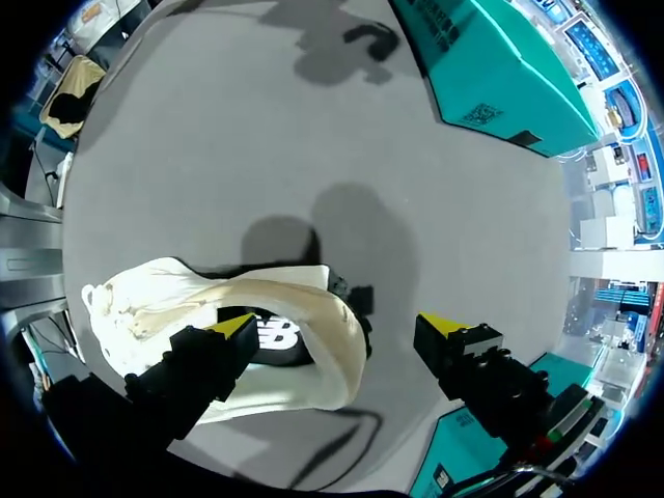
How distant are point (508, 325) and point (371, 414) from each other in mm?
226

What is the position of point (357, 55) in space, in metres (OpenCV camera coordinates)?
(0.030, -0.241, 0.212)

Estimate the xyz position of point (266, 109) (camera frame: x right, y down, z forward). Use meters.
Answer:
(-0.073, -0.139, 0.197)

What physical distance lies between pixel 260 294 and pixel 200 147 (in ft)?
0.584

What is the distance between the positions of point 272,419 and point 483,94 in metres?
0.423

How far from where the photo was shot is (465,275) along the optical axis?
0.217 m

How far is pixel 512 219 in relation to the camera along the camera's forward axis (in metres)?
0.231

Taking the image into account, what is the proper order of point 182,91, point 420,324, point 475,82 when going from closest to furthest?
point 420,324, point 475,82, point 182,91

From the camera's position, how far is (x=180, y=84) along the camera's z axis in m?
0.182

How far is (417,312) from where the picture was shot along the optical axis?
0.208 m

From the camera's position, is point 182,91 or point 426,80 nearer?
point 182,91

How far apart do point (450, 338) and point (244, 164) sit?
212 mm

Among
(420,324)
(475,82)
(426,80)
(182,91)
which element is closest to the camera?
(420,324)

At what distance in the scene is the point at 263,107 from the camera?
196mm

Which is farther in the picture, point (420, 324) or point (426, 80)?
point (426, 80)

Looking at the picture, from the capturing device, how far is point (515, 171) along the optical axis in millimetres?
237

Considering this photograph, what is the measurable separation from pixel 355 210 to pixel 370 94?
0.141 m

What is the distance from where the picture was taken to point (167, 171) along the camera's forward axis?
0.181m

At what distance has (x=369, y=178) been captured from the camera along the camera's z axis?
207 millimetres

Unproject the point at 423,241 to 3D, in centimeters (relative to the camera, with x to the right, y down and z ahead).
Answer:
(9.1, 0.1, 21.2)

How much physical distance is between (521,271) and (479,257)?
0.333 ft

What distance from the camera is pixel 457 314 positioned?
0.215m

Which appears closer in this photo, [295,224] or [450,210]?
[295,224]
